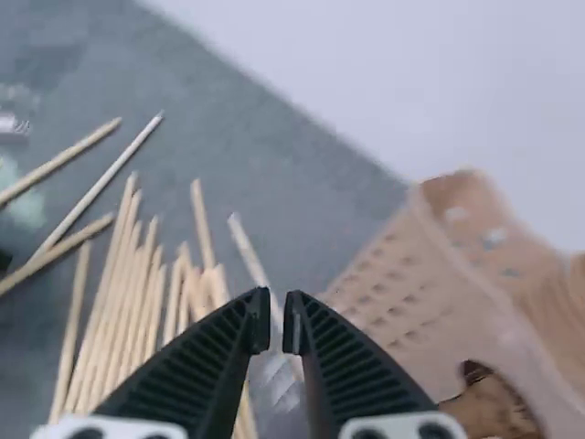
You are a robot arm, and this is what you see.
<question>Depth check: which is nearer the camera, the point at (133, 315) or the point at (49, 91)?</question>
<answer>The point at (133, 315)</answer>
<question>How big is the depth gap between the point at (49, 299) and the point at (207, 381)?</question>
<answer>7.2 inches</answer>
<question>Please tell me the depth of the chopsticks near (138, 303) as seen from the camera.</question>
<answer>11.2 inches</answer>
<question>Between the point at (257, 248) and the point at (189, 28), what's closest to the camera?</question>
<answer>The point at (257, 248)</answer>
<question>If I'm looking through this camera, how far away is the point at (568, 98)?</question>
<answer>15.0 inches</answer>
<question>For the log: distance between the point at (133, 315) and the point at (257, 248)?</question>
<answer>4.3 inches</answer>
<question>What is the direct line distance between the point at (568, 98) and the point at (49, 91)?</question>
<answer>18.5 inches</answer>
